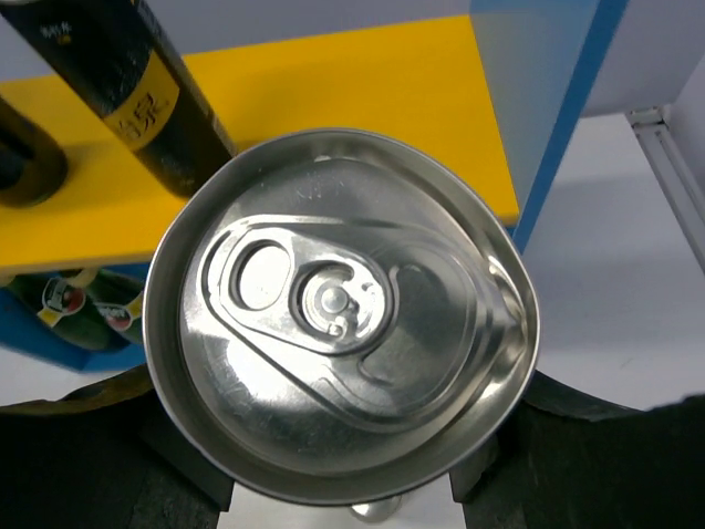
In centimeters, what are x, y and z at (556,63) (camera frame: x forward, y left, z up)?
(19.5, -9.3, 9.2)

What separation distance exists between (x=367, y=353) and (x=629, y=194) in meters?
0.62

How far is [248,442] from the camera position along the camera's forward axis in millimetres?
75

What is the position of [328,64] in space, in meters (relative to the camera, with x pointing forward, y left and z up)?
(0.352, 0.020, 0.162)

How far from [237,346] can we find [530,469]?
0.167 feet

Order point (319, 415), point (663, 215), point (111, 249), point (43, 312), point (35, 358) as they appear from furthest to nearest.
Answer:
1. point (663, 215)
2. point (35, 358)
3. point (43, 312)
4. point (111, 249)
5. point (319, 415)

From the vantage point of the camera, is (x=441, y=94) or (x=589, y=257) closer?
(x=441, y=94)

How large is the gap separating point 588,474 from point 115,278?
0.46 meters

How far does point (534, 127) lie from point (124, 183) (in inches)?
11.14

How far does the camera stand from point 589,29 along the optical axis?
16.6 centimetres

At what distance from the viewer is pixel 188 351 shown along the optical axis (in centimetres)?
8.0

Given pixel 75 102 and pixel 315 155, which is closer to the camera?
pixel 315 155

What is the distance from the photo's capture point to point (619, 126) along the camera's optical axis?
62.0 centimetres

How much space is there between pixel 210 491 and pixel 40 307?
0.46 metres

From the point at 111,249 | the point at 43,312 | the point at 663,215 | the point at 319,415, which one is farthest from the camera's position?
the point at 663,215

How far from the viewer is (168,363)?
78 mm

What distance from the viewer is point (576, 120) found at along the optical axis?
205mm

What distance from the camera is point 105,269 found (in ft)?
1.37

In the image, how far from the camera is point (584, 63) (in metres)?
0.18

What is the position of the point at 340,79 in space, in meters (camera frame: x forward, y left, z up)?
(0.342, 0.010, 0.146)

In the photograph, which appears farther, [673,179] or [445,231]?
[673,179]

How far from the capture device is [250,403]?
0.250 feet

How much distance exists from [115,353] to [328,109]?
0.42 meters
